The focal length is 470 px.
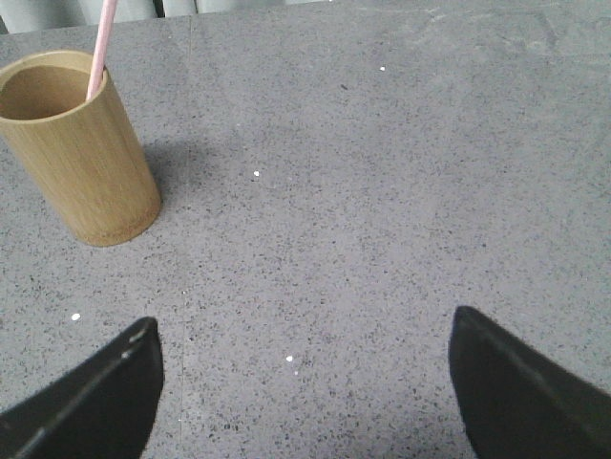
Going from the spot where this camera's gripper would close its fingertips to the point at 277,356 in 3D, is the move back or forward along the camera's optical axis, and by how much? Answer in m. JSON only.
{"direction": "forward", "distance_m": 0.205}

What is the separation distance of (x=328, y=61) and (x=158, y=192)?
0.262 m

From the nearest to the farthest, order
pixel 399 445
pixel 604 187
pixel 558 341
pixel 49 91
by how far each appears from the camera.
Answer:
pixel 399 445, pixel 558 341, pixel 49 91, pixel 604 187

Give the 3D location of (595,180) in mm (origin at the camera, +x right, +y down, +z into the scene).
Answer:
(255, -33, 413)

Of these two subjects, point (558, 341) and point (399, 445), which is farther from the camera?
point (558, 341)

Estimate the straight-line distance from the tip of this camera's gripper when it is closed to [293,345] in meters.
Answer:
0.217

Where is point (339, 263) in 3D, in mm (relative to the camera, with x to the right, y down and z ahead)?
(29, 35, 368)

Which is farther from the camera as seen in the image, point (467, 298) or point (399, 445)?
point (467, 298)

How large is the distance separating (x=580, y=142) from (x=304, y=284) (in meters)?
0.299

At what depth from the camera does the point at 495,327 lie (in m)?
0.100

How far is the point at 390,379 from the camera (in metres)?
0.309

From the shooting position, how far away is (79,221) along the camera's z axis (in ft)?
1.169

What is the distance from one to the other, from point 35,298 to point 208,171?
0.173 metres

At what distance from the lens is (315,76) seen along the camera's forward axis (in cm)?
52.6

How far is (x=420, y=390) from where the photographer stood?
304 mm

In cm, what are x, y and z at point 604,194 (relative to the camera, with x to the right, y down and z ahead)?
(25.7, -2.0, 40.3)

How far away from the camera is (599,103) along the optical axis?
1.573 ft

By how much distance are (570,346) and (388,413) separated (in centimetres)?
13.4

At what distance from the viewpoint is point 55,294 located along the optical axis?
1.175 feet

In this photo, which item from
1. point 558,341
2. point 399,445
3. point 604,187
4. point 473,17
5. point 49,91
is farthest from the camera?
point 473,17

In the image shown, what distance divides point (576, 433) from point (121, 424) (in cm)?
7.6

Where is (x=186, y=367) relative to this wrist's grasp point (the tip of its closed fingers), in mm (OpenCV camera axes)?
(-81, 69, 203)

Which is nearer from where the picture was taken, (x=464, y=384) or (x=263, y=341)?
(x=464, y=384)

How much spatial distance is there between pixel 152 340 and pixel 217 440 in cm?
21.7

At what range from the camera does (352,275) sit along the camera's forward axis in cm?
36.0

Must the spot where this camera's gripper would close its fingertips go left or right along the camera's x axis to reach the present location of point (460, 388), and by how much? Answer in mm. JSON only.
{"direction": "right", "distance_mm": 33}

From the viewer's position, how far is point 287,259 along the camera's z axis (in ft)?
1.220
